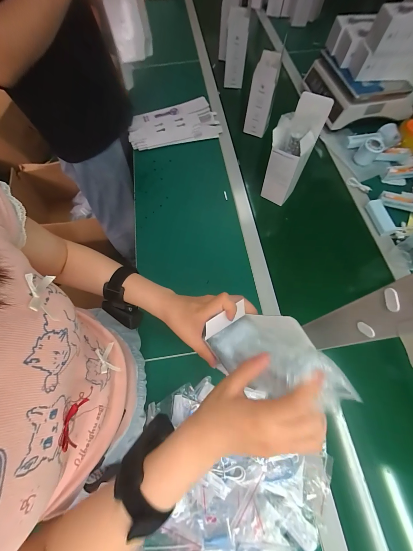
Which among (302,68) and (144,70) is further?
(302,68)

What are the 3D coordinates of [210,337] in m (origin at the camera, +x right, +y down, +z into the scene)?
(0.005, 0.082, 0.289)

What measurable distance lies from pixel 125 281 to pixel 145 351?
0.229 m

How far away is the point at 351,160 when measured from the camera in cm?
73.0

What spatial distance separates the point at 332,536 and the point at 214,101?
129.6 cm

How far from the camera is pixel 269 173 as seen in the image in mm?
594

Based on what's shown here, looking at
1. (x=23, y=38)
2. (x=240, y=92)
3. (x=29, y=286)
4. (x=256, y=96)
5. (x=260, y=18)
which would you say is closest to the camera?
(x=29, y=286)

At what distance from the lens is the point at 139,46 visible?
54.0 cm

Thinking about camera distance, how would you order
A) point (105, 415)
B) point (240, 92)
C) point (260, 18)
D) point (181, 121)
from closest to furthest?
point (105, 415)
point (181, 121)
point (240, 92)
point (260, 18)

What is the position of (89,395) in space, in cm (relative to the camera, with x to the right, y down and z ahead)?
(-13.4, 13.6, 25.1)

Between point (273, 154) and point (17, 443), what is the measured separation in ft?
2.080

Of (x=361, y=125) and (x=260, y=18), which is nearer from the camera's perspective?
(x=361, y=125)

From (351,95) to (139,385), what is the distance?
0.986 m

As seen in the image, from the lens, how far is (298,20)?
1486 millimetres

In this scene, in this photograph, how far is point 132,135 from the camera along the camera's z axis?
73.3cm

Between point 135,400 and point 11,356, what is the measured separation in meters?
0.242

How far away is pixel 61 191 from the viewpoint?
4.721 ft

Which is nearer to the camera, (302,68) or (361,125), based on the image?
(361,125)

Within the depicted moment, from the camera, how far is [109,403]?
280 mm

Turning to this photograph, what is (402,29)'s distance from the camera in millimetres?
588

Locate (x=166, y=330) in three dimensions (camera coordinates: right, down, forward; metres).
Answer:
(-0.093, 0.128, 0.511)

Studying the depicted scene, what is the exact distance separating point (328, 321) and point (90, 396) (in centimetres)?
29.1

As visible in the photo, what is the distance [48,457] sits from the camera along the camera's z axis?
0.549 ft
